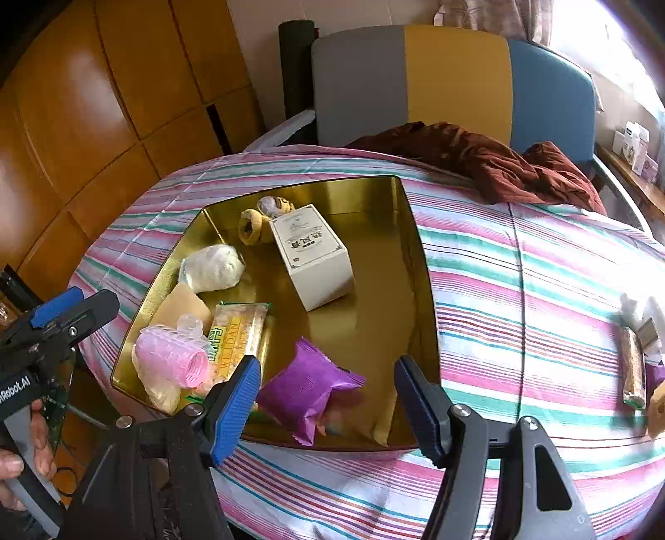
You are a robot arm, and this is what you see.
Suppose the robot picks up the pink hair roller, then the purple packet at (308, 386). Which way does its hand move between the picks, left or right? right
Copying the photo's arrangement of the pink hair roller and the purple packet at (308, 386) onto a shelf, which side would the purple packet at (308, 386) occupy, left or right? right
